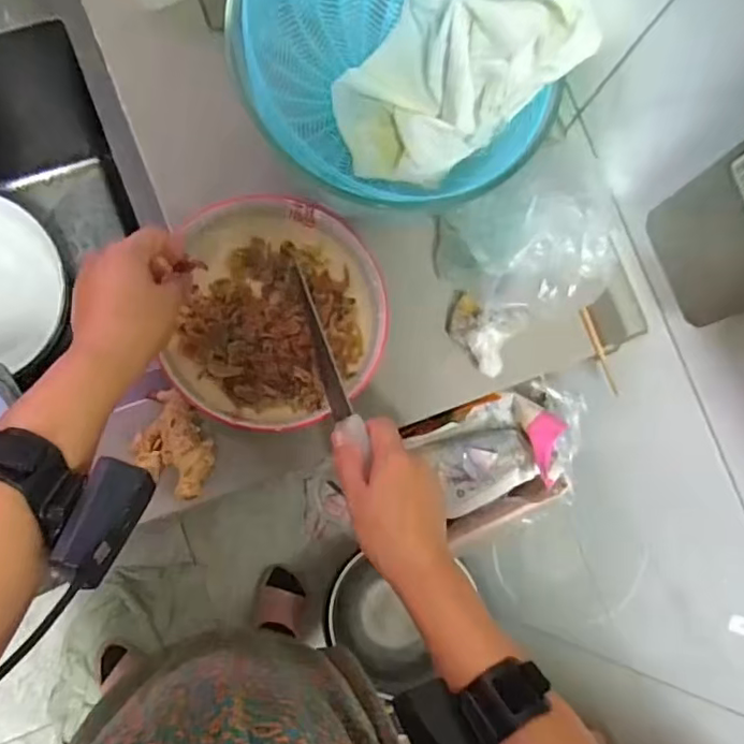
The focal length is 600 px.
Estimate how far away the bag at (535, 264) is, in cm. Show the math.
Endpoints: (446, 331), (603, 207)
Actual size ≈ 17.3 cm
Apparent size = √((603 − 446)² + (331 − 207)²) = 200 px
Distance from the camera = focal length × actual size / apparent size = 600 × 17.3 / 200 = 51.9 cm
